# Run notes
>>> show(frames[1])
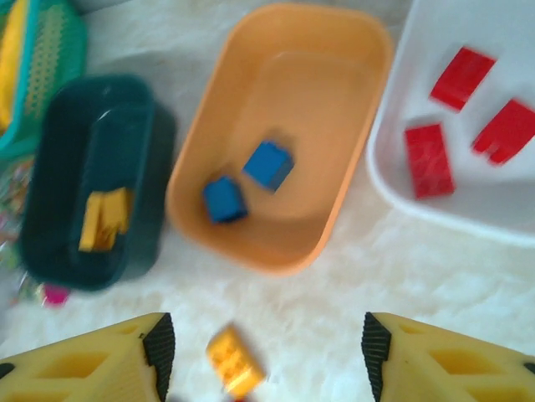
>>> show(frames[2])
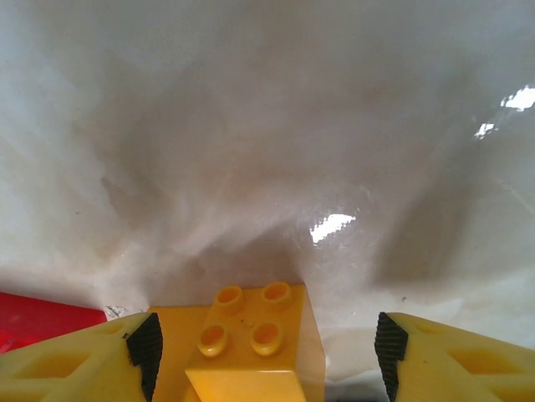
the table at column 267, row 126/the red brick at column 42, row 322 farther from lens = red brick
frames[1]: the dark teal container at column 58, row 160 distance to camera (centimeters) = 41
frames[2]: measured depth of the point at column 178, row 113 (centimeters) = 9
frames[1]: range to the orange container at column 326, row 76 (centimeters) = 35
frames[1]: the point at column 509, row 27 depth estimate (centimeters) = 30
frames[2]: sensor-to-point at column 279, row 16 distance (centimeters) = 7
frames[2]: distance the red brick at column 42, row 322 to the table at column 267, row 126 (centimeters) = 12
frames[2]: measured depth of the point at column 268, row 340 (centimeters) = 9
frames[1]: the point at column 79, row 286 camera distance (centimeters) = 35
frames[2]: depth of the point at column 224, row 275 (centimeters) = 11
